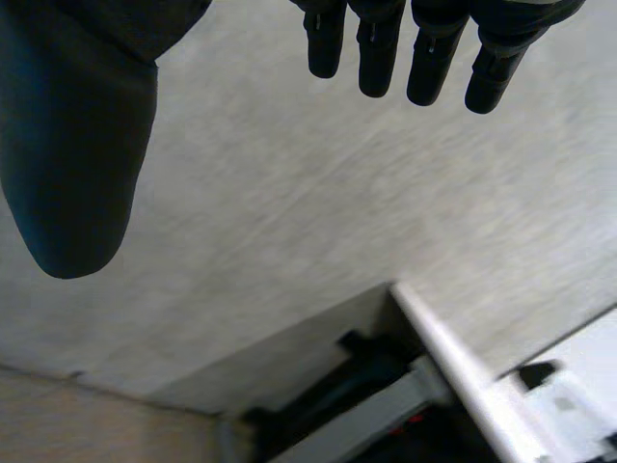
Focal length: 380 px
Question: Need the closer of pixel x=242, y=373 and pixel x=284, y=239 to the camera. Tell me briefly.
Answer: Looks like pixel x=284, y=239.

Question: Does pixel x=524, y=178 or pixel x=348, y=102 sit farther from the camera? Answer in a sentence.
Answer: Pixel x=524, y=178 is deeper.

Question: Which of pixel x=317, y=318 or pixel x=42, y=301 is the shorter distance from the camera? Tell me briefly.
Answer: Pixel x=42, y=301, by the look of it.

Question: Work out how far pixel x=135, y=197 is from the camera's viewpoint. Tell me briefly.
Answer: Maybe 73.2 cm.

